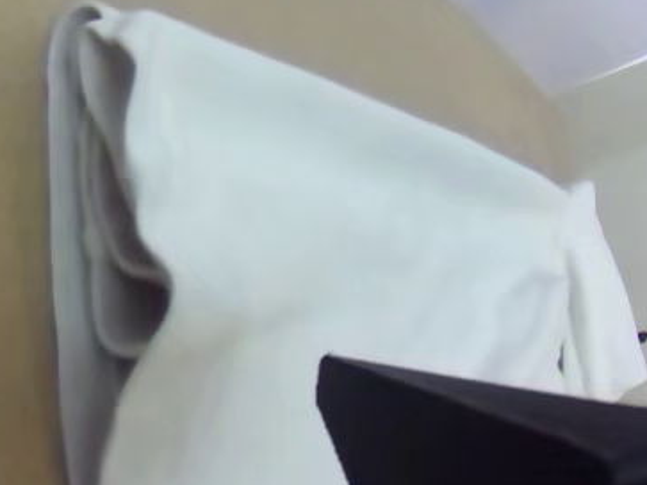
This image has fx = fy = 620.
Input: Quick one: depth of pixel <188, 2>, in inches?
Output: 7.8 in
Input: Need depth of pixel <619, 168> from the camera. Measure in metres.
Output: 2.028 m
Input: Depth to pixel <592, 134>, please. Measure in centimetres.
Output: 174.8 cm
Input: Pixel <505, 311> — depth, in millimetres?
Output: 326 mm
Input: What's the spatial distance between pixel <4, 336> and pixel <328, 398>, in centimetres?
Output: 6.9 cm
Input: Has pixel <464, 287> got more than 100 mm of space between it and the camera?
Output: Yes
